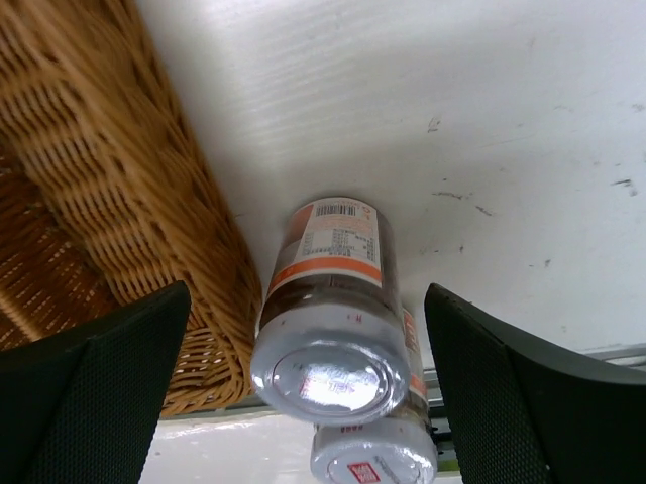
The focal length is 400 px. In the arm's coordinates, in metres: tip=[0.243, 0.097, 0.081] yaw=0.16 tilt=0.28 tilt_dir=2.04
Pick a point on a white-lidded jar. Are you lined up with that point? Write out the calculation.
White-lidded jar: at (330, 362)
Spot straight below the gripper: (306, 291)
Error right in the picture ≈ 0.011 m
Error up in the picture ≈ -0.015 m
Picture right, in the arm's axes = (cos(yaw), sin(yaw)) = (cos(0.16), sin(0.16)) = (0.987, 0.159)
Picture up, in the arm's axes = (-sin(yaw), cos(yaw)) = (-0.159, 0.987)
Move = error right × picture right + error up × picture up = 0.011 × (0.987, 0.159) + (-0.015) × (-0.159, 0.987) = (0.013, -0.013) m
New position = tip + move = (0.243, 0.097) + (0.013, -0.013) = (0.256, 0.084) m
Distance to move = √(0.013² + (-0.013)²) = 0.018 m
Lined up (within 0.02 m)? 0.018 < 0.02, so yes
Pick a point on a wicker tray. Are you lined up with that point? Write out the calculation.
Wicker tray: at (93, 120)
Spot straight below the gripper: (306, 291)
Error right in the picture ≈ -0.071 m
Error up in the picture ≈ 0.059 m
Picture right, in the arm's axes = (cos(yaw), sin(yaw)) = (cos(0.16), sin(0.16)) = (0.987, 0.159)
Picture up, in the arm's axes = (-sin(yaw), cos(yaw)) = (-0.159, 0.987)
Move = error right × picture right + error up × picture up = -0.071 × (0.987, 0.159) + 0.059 × (-0.159, 0.987) = (-0.079, 0.047) m
New position = tip + move = (0.243, 0.097) + (-0.079, 0.047) = (0.164, 0.144) m
Distance to move = √((-0.079)² + 0.047²) = 0.092 m
Lined up (within 0.02 m)? 0.092 ≥ 0.02, so no
